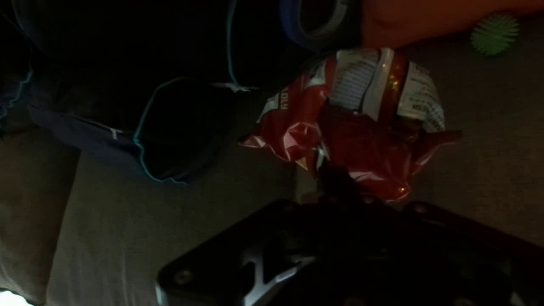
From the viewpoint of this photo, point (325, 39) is 43 centimeters away.
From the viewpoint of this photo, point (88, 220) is 61 centimeters away.
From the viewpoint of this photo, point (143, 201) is 53 centimeters away.
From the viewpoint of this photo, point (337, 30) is 43 centimeters away.
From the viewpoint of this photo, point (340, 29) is 43 centimeters away.
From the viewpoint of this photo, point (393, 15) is 33 centimeters away.
